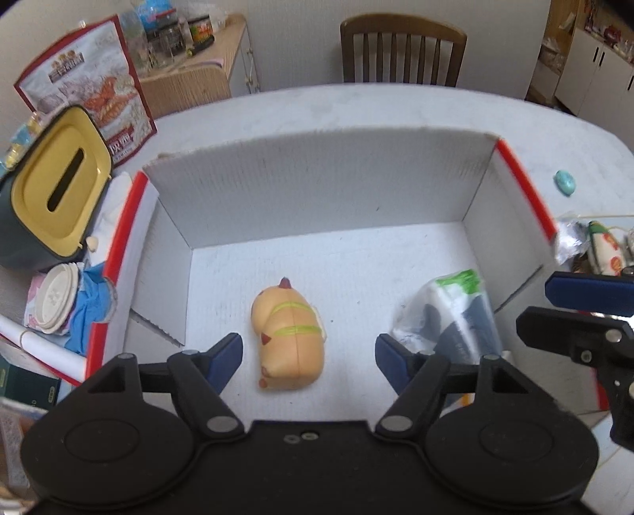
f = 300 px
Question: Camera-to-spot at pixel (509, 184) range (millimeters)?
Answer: 174

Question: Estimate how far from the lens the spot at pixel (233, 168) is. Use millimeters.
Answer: 200

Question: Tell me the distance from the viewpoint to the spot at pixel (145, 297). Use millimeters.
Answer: 177

